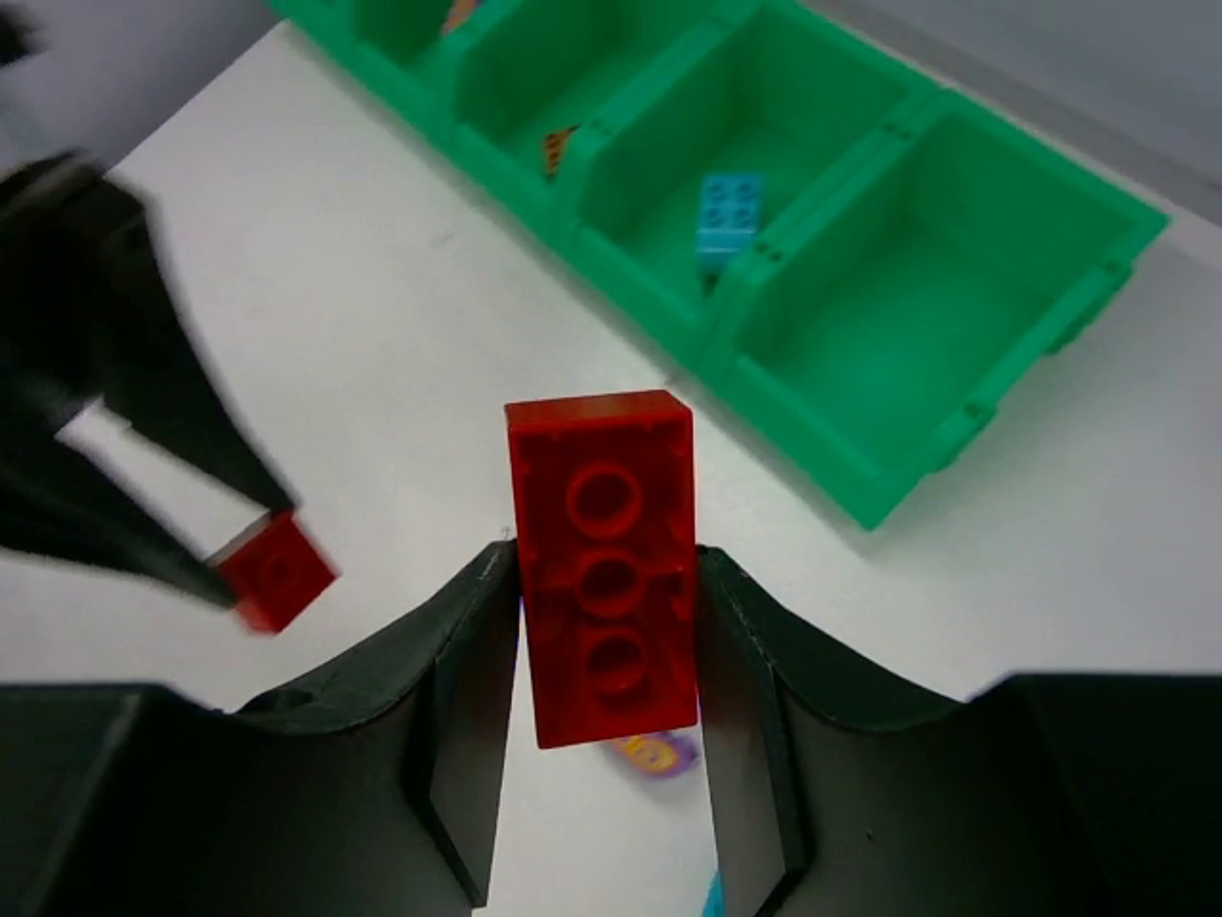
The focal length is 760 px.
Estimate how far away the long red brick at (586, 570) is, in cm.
13.5
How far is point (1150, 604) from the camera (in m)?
0.34
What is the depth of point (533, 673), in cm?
13.9
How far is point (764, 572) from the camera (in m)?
0.38
